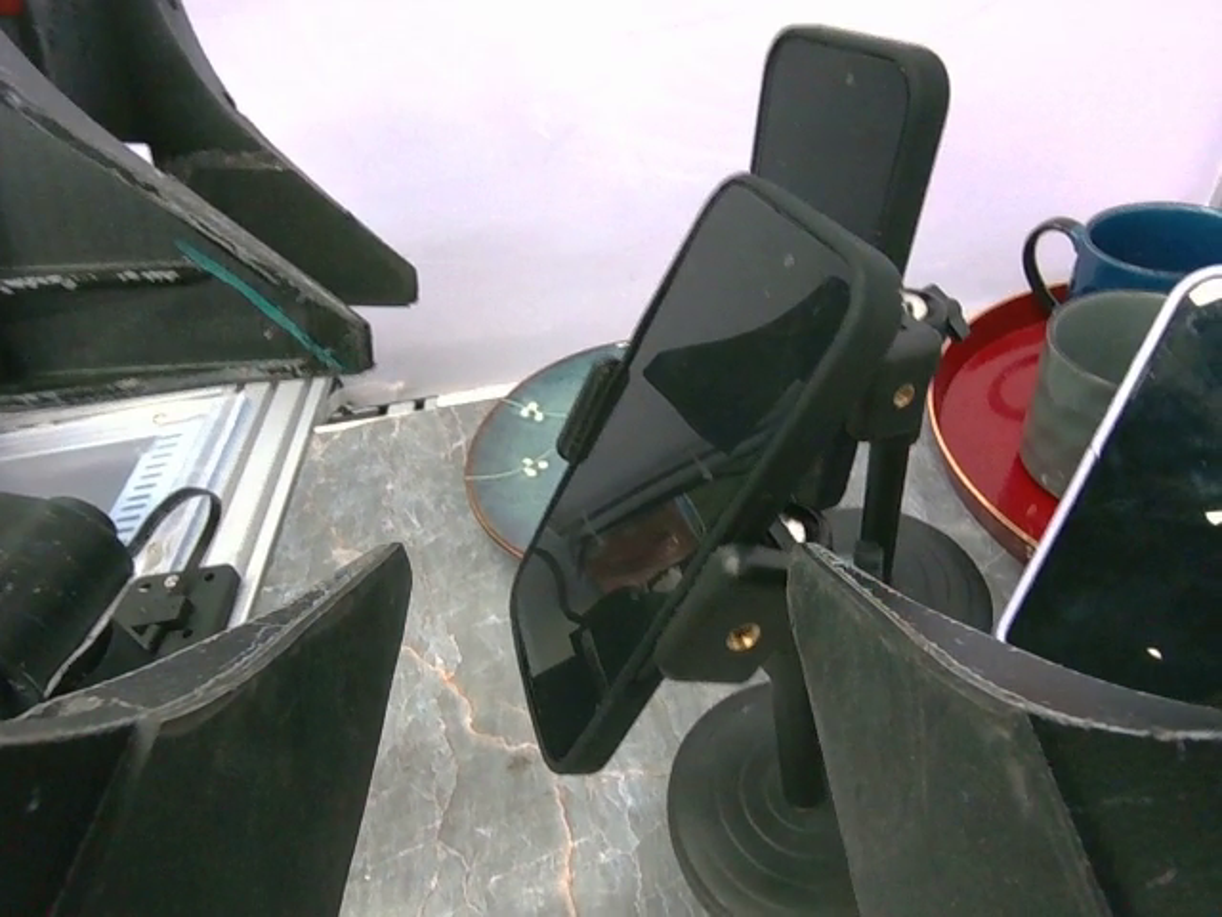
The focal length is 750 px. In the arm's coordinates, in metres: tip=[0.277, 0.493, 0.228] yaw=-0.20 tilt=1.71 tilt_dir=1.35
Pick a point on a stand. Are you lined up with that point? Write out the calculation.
Stand: at (757, 841)
Spot straight below the gripper: (616, 670)
Offset right in the image ≈ 0.040 m
Offset up in the image ≈ 0.018 m (measured in the arm's xy plane; from this camera angle, the point appears below the landing spot)
Image right, in the arm's axes = (cos(yaw), sin(yaw)) = (cos(-0.20), sin(-0.20)) = (0.980, -0.199)
Image up, in the arm's axes = (-sin(yaw), cos(yaw)) = (0.199, 0.980)
Move = offset right × image right + offset up × image up = 0.040 × (0.980, -0.199) + 0.018 × (0.199, 0.980) = (0.043, 0.010) m
New position = tip + move = (0.277, 0.493) + (0.043, 0.010) = (0.320, 0.503) m
Distance to move = √(0.043² + 0.010²) = 0.044 m
Lined up (within 0.02 m)? 0.044 ≥ 0.02, so no
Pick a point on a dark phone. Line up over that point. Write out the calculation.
Dark phone: at (854, 104)
Spot straight below the gripper: (616, 670)
Offset right in the image ≈ 0.075 m
Offset up in the image ≈ 0.118 m
Image right, in the arm's axes = (cos(yaw), sin(yaw)) = (cos(-0.20), sin(-0.20)) = (0.980, -0.199)
Image up, in the arm's axes = (-sin(yaw), cos(yaw)) = (0.199, 0.980)
Move = offset right × image right + offset up × image up = 0.075 × (0.980, -0.199) + 0.118 × (0.199, 0.980) = (0.097, 0.101) m
New position = tip + move = (0.277, 0.493) + (0.097, 0.101) = (0.374, 0.594) m
Distance to move = √(0.097² + 0.101²) = 0.140 m
Lined up before moving (within 0.02 m)? 0.140 ≥ 0.02, so no
